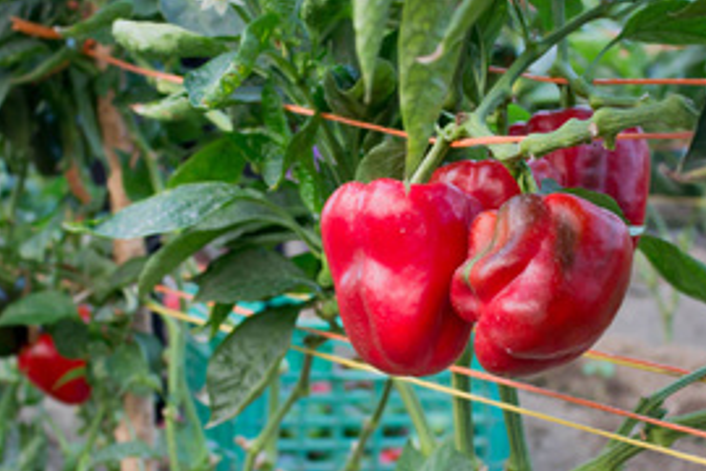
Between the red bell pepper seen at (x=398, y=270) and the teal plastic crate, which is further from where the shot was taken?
The teal plastic crate
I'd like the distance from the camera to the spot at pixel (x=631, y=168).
0.875 m
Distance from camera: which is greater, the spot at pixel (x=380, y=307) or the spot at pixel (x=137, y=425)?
The spot at pixel (x=137, y=425)
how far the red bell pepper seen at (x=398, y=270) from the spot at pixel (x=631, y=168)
0.162 m
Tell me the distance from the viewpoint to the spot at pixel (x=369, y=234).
0.802 m
